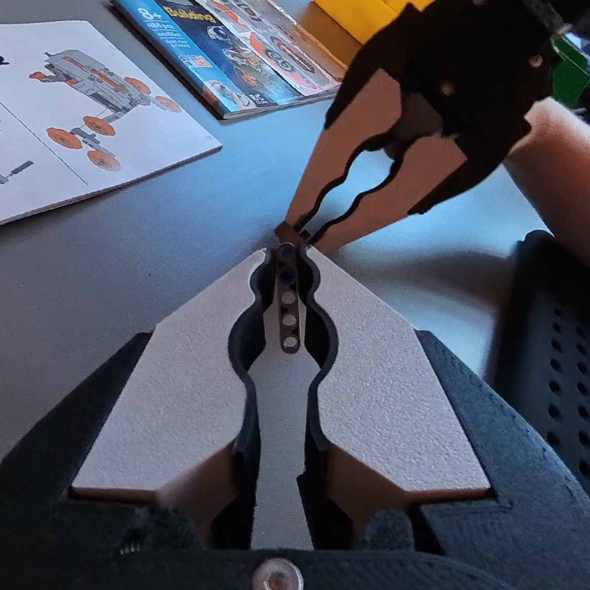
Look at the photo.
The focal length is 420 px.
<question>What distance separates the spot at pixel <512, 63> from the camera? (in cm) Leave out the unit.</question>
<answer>20.6</answer>
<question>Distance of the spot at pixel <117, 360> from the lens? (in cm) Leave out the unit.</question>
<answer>8.8</answer>
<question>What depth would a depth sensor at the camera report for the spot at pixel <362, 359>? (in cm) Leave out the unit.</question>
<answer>8.8</answer>
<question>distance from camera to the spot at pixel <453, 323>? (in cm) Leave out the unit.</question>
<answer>29.0</answer>
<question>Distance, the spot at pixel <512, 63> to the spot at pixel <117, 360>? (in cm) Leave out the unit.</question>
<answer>22.4</answer>
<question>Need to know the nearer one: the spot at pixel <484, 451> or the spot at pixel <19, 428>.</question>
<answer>spot at pixel <484, 451></answer>
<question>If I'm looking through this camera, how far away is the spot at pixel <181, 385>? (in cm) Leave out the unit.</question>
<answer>8.2</answer>
